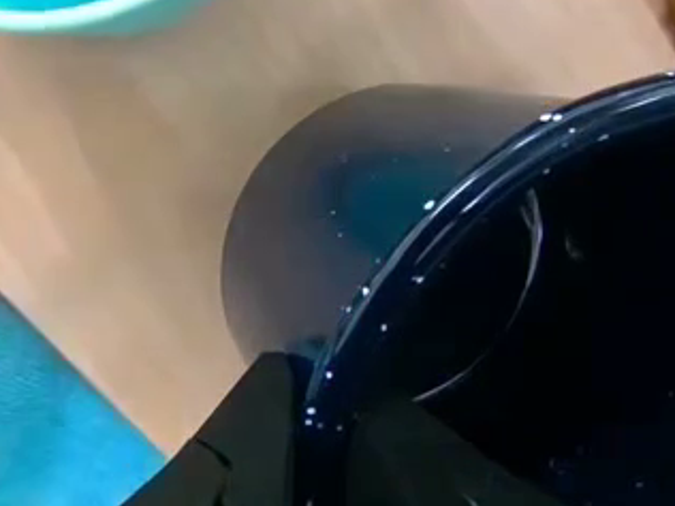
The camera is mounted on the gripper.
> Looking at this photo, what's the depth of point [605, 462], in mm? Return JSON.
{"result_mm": 144}
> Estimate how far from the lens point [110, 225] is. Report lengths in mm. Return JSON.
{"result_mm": 198}
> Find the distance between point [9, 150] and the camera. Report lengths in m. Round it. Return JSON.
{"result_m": 0.19}
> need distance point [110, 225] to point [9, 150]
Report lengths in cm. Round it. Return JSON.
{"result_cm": 4}
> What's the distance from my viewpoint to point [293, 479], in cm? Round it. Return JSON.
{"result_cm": 7}
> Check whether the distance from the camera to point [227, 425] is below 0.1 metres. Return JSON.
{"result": true}
